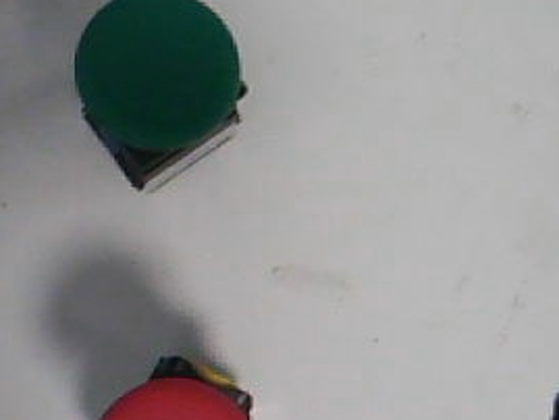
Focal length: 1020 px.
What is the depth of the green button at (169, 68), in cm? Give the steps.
Real size ≈ 4.0 cm
Opposite edges: (90, 124), (228, 28)
Size in the image = sqrt((228 - 90)^2 + (124 - 28)^2) = 168 px
Depth = focal length * real size / size in the image = 1020 * 4.0 / 168 = 24.3 cm
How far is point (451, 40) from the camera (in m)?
0.325
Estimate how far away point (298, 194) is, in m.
0.315
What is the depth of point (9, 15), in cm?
31.4
